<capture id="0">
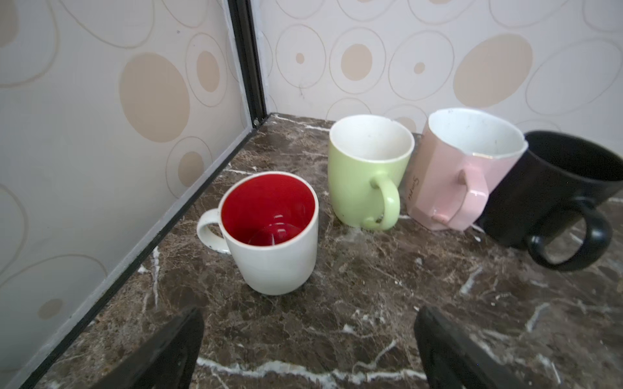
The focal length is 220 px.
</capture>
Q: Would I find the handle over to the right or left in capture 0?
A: left
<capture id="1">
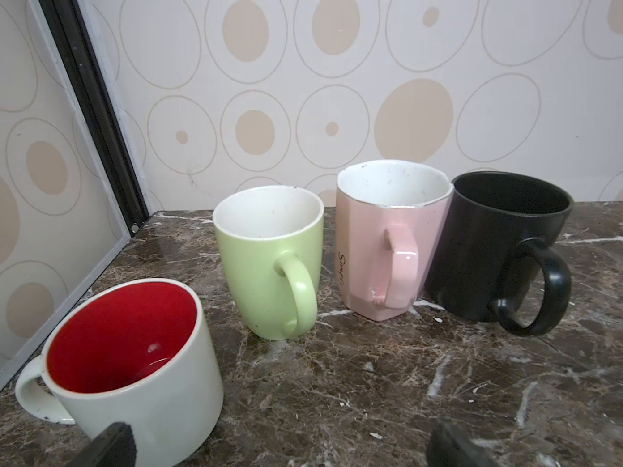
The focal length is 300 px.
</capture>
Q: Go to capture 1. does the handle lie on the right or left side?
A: right
